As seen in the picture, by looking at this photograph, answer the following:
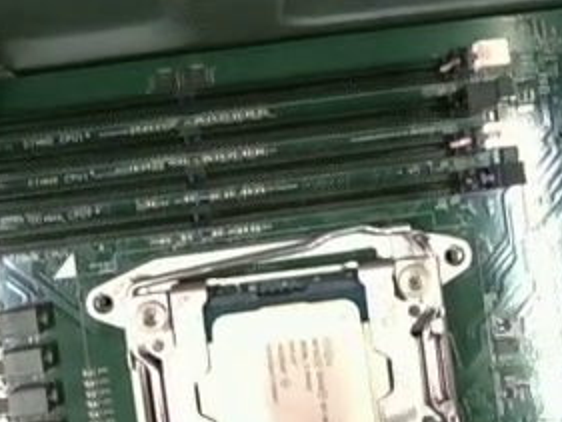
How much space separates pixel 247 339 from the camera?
203 mm

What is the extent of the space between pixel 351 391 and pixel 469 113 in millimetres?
78

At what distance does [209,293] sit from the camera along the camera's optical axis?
206 millimetres

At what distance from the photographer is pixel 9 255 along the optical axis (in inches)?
8.28

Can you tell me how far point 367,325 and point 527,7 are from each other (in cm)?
9.6

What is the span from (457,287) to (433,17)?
0.240 ft

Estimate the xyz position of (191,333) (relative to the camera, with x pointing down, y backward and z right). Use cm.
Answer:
(3.2, -20.4, -2.3)

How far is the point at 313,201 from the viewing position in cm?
21.0

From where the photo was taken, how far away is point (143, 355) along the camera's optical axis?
0.205m

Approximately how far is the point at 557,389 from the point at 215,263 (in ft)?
0.323

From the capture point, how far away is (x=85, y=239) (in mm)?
210

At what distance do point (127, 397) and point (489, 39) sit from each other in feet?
0.449

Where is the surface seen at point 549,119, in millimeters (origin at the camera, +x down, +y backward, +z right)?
(-25, -215, 73)

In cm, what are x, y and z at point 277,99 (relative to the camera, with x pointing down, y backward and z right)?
(-3.0, -21.2, -0.1)

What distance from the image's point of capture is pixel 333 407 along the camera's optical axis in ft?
0.666

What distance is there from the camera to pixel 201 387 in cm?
20.4

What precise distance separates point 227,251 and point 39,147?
57 mm

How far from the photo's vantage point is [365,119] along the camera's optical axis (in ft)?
0.692
